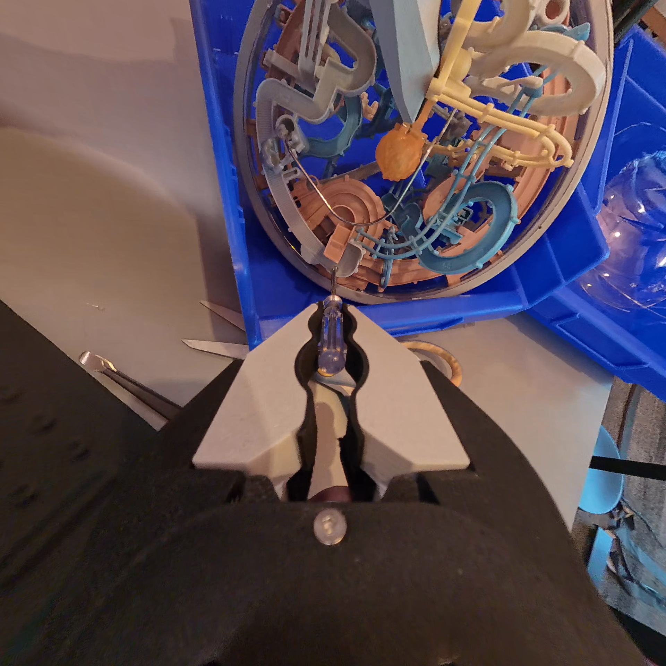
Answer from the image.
Q1. What distance is point x=495, y=137 from the camera at, in m?
A1. Depth: 0.135 m.

Q2. Estimate the distance between the camera and point x=563, y=310. Measure in m.
A2. Looks like 0.226 m.

Q3. Distance between point x=308, y=372 and point x=563, y=310 please
Measure in m.
A3. Just about 0.231 m.

Q4. camera distance: point x=550, y=342 less than point x=356, y=62? Reply YES or NO.
A4. NO

Q5. So which is further, point x=308, y=372 or point x=362, y=86?
A5. I think point x=362, y=86.

Q6. What's the z-distance of point x=605, y=473 from the camera, in m?
A6. About 1.138 m from the camera.

Q7. If I drew a straight line from point x=550, y=342 to point x=605, y=473, how long would it be, in m?
A7. They're about 1.367 m apart.

